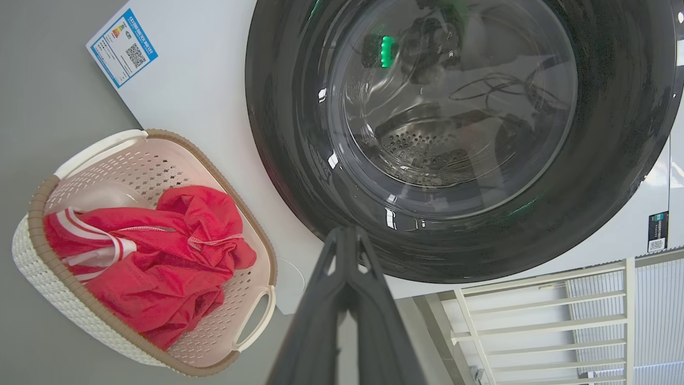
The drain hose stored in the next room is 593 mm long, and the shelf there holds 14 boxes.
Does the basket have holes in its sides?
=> Yes, it does.
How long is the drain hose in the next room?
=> 593 mm
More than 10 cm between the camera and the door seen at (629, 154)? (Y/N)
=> Y
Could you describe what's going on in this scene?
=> A gripper reaches toward a white front-loading washing machine with a big, dark, round door. Beside it is a laundry basket with a red garment inside, and a pale rack with bars stands on the other side.
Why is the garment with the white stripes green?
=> It isn't green; the garment with the white stripes is red.
